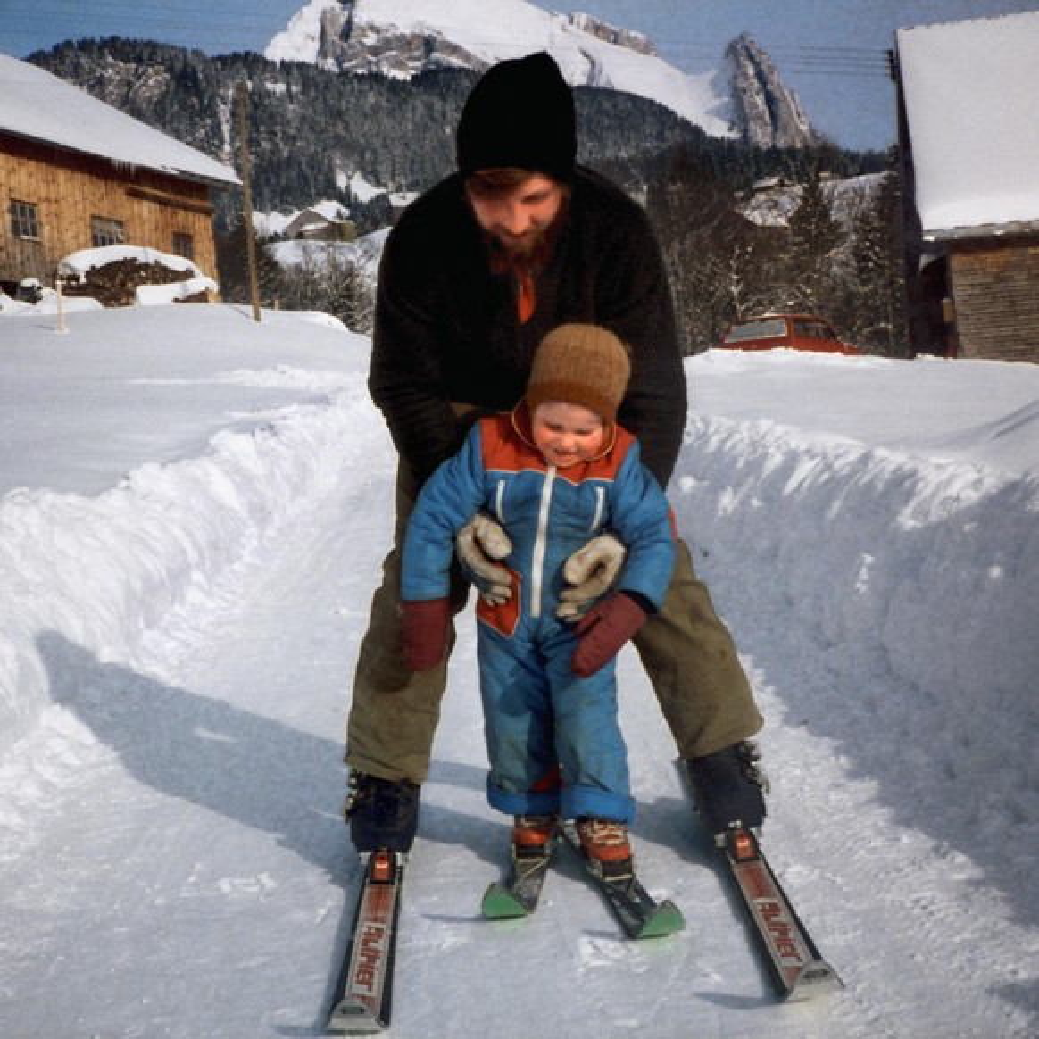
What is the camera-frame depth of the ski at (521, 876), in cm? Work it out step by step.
Opposite edges: (553, 842), (483, 919)
Real span across the view ≈ 26.7 cm
Apparent span = √((553 − 483)² + (919 − 842)²) = 104 px
Focal length ≈ 1000 px
Depth = focal length × real span / apparent span = 1000 × 26.7 / 104 = 256.7 cm
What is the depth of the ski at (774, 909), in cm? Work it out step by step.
Opposite edges: (731, 828), (814, 996)
Real span across the view ≈ 43.3 cm
Apparent span = √((814 − 731)² + (996 − 828)²) = 187 px
Depth = focal length × real span / apparent span = 1000 × 43.3 / 187 = 231.6 cm
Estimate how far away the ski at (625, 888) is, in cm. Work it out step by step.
Opposite edges: (585, 820), (662, 937)
Real span across the view ≈ 34.3 cm
Apparent span = √((662 − 585)² + (937 − 820)²) = 140 px
Depth = focal length × real span / apparent span = 1000 × 34.3 / 140 = 245.0 cm
